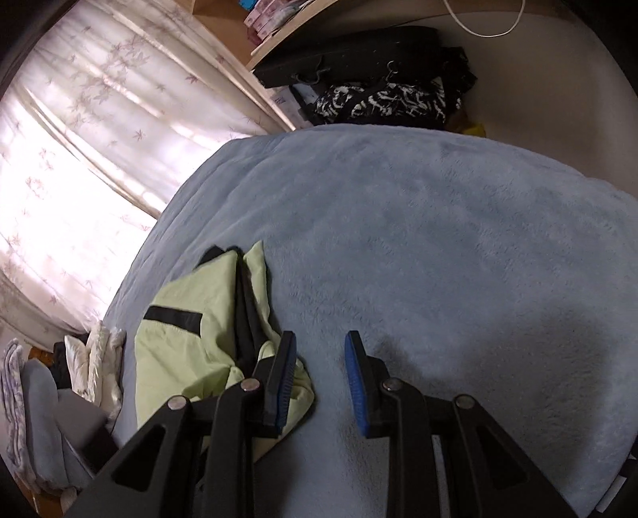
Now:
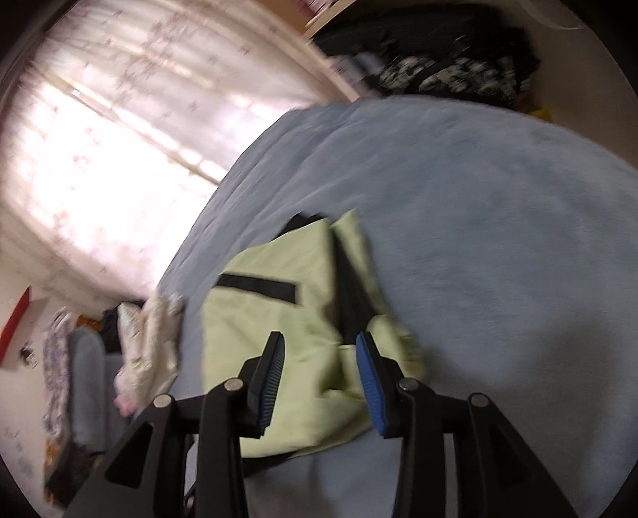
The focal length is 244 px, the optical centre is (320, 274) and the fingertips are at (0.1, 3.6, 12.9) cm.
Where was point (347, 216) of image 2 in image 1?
[254, 248]
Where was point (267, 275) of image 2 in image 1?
[182, 307]
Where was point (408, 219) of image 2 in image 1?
[306, 246]
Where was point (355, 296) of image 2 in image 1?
[251, 324]
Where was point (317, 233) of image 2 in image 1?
[224, 265]
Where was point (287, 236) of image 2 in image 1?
[203, 269]
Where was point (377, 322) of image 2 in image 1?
[264, 349]
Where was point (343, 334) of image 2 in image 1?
[235, 360]
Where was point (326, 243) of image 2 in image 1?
[230, 275]
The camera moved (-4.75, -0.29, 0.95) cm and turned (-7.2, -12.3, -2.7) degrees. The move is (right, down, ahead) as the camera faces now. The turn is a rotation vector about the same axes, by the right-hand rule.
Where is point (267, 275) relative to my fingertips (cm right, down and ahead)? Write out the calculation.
In image 1: (182, 307)
Lens distortion: too large to triangulate
Depth ≈ 28.5 cm
Right of the camera = (x - centre x) * depth / focal length = (267 - 320) * 28.5 / 244 = -6.2 cm
Down from the camera = (y - centre y) * depth / focal length = (275 - 274) * 28.5 / 244 = 0.1 cm
From the fingertips = (right, down, depth) - fingertips = (-6.2, 0.1, 28.5) - (0.1, 3.6, 12.9) = (-6.3, -3.5, 15.6) cm
Would closing now pinch that exact spot? no
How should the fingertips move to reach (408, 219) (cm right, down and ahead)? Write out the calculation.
In image 1: (306, 246)
Lens distortion: too large to triangulate
Depth ≈ 22.5 cm
Right of the camera ≈ 8.7 cm
Down from the camera ≈ -5.4 cm
From the fingertips = (right, down, depth) - fingertips = (8.7, -5.4, 22.5) - (0.1, 3.6, 12.9) = (8.6, -9.0, 9.6) cm
Would closing now pinch that exact spot? no
